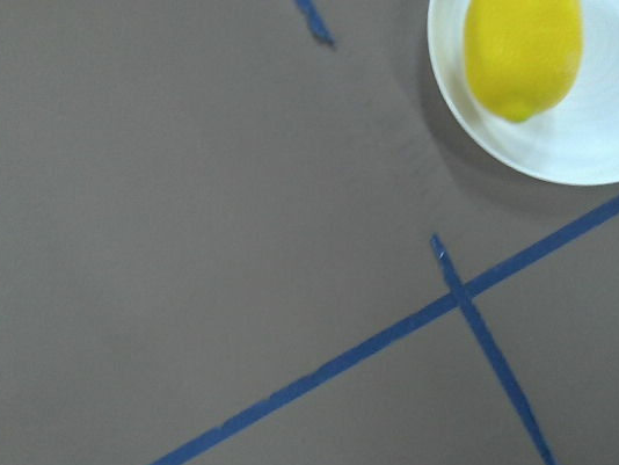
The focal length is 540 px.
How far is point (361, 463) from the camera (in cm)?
32.8
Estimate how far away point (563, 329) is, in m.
0.33
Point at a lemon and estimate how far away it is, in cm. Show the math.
Pixel: (522, 43)
Endpoints: (465, 60), (580, 60)
Apparent span = 580 - 465 = 115 px
Actual span: about 6.2 cm
Depth = focal length * actual span / apparent span = 540 * 6.2 / 115 = 29.1 cm
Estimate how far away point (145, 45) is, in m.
0.33
